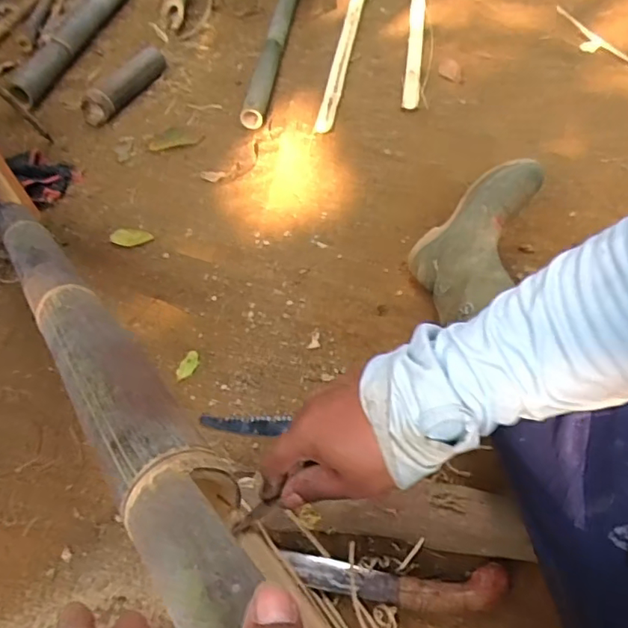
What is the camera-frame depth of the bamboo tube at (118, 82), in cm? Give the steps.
Edge pixels: (84, 116), (164, 56)
Physical size parallel to the image plane ≈ 29.4 cm
Size in the image = √((164 − 84)² + (116 − 56)²) = 100 px
Focal length ≈ 550 px
Depth = focal length × physical size ÷ size in the image = 550 × 29.4 ÷ 100 = 161.7 cm
